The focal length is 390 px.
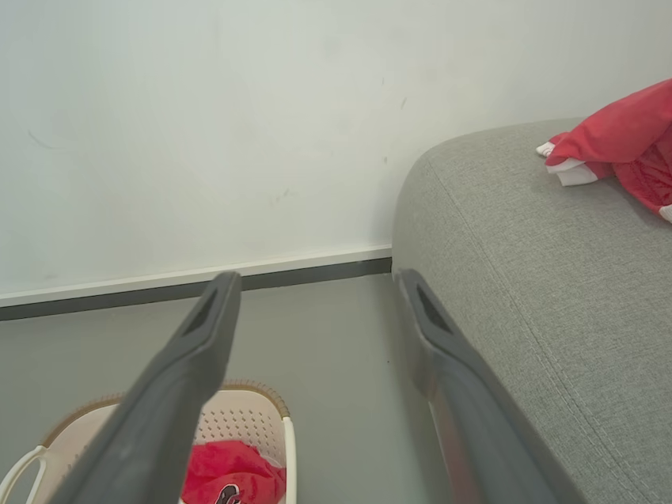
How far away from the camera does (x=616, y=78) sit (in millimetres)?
640

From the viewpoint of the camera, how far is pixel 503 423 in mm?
67

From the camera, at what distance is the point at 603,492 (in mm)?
213

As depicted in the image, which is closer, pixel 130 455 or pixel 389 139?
pixel 130 455

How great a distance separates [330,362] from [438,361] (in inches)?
24.38

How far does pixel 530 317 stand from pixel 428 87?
456 mm

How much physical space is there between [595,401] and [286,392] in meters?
0.492

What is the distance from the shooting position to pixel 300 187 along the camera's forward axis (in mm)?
709

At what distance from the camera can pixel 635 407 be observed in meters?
0.225

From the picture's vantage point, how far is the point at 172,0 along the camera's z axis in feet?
1.764

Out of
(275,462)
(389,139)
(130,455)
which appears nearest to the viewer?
(130,455)

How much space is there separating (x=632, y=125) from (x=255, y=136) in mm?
512

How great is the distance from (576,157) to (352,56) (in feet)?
1.242

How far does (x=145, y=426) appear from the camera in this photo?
0.217 feet

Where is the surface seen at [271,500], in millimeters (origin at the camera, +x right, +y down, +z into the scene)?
(-84, 323, 481)

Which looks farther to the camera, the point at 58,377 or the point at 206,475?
the point at 58,377

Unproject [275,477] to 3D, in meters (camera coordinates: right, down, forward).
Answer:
(-0.081, 0.302, 0.498)

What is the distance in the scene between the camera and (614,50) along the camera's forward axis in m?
0.617

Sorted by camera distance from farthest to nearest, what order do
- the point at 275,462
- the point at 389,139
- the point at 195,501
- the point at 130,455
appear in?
the point at 389,139 → the point at 275,462 → the point at 195,501 → the point at 130,455

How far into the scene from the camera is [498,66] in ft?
2.041

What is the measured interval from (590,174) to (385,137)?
1.195ft

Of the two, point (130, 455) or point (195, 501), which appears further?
point (195, 501)

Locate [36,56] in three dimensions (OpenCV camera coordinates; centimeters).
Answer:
(-43.7, -28.5, 55.7)
